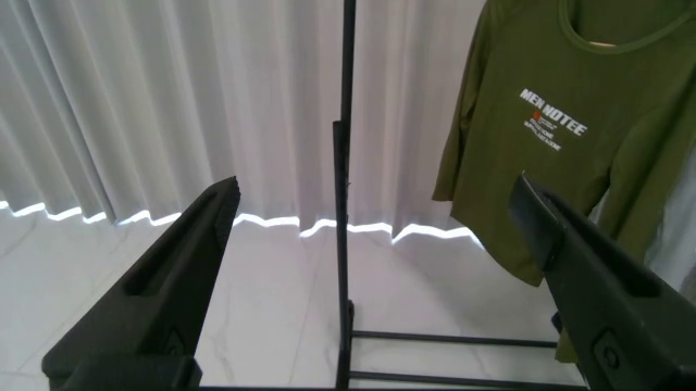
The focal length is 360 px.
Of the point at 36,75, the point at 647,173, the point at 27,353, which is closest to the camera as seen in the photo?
the point at 647,173

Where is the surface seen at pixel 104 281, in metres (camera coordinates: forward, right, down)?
(1.312, -0.901, 0.319)

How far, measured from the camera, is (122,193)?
1592 millimetres

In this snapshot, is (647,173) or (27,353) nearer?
(647,173)

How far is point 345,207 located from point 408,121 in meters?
0.741

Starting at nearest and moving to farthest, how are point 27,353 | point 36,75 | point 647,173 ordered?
point 647,173
point 27,353
point 36,75

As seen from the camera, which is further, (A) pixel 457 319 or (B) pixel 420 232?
(B) pixel 420 232

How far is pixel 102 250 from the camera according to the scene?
1466 mm

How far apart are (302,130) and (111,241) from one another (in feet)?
3.144

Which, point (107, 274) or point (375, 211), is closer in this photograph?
point (107, 274)

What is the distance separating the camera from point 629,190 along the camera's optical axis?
0.565m

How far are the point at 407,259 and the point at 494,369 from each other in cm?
52.6

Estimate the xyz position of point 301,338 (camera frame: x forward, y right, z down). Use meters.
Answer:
(1.139, -0.140, 0.457)

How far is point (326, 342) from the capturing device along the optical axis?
1.126 m

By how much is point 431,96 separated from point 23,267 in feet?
5.670

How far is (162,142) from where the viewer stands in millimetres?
1470

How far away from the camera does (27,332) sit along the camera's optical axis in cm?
111.6

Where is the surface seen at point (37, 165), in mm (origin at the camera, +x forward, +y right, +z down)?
(1558, -1374, -141)

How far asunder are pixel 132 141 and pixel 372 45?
105.8 centimetres

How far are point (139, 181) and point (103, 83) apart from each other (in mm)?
432

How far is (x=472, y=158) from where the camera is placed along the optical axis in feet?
2.711

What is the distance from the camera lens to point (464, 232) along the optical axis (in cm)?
156.7

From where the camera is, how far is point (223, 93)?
4.616 ft
